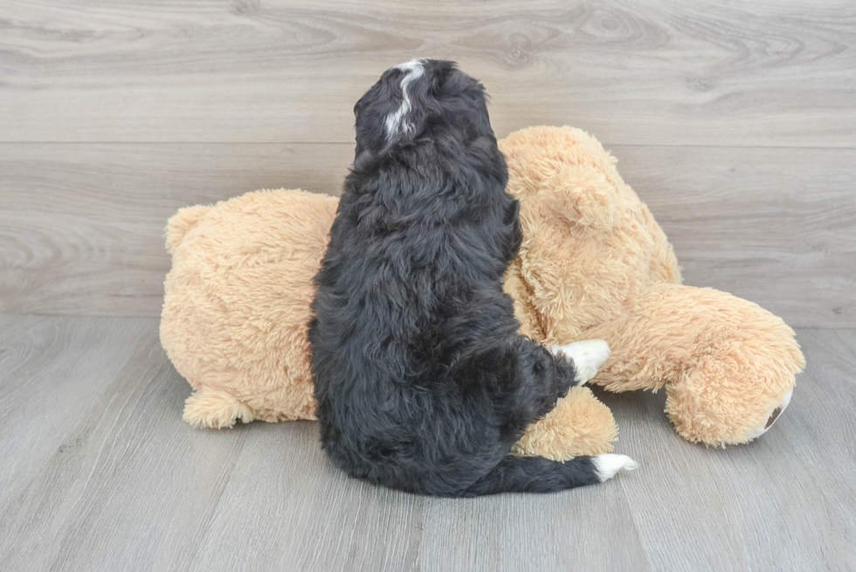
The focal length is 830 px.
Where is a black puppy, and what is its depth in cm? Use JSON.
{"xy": [435, 304], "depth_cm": 66.4}
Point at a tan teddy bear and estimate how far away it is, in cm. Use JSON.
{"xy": [545, 280], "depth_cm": 74.1}
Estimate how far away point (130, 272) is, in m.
0.976
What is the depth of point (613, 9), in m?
0.818
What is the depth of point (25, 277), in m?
0.994
